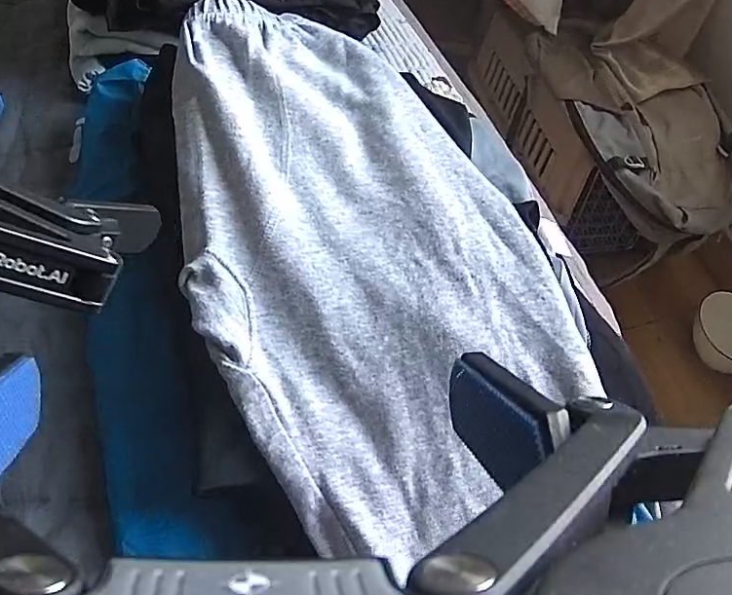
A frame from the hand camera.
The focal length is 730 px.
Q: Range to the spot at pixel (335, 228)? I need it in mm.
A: 479 mm
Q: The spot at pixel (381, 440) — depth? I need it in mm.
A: 426 mm
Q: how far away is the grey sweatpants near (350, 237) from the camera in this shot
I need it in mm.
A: 475 mm
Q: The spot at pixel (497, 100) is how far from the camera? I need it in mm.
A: 1441 mm
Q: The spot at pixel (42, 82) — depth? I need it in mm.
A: 688 mm
